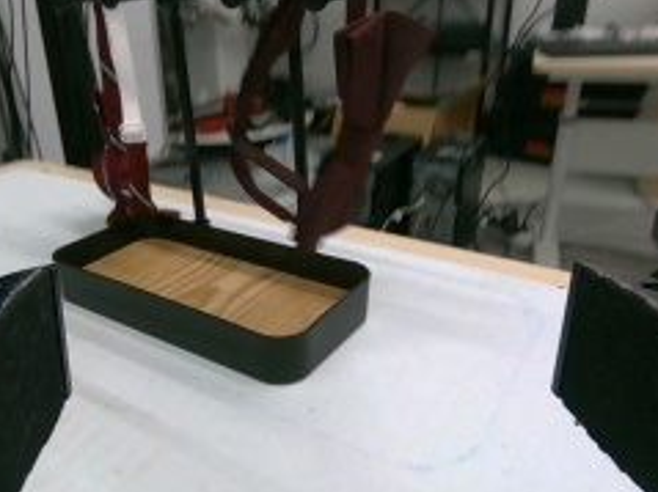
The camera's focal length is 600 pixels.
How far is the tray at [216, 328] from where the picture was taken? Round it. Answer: 0.3m
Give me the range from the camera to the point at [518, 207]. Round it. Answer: 2.2m
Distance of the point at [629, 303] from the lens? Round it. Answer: 0.1m
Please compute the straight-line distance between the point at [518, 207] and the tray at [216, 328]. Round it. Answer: 2.1m
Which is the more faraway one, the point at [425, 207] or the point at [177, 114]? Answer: the point at [177, 114]
